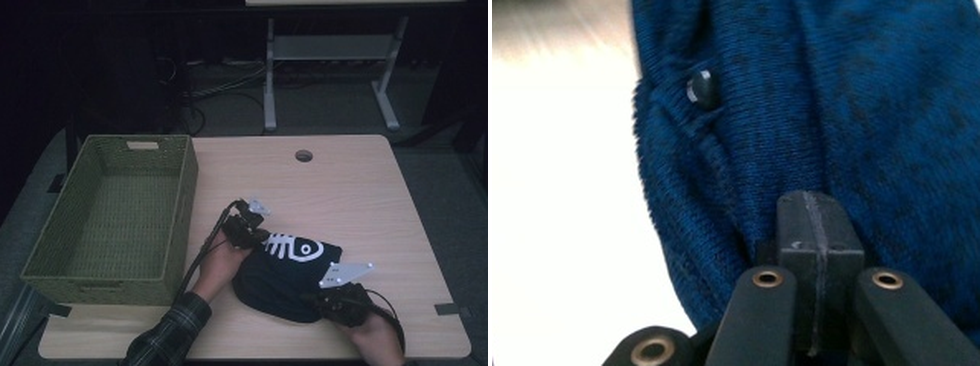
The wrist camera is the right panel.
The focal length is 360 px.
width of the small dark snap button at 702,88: 0.5 in
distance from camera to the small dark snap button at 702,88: 5.4 in
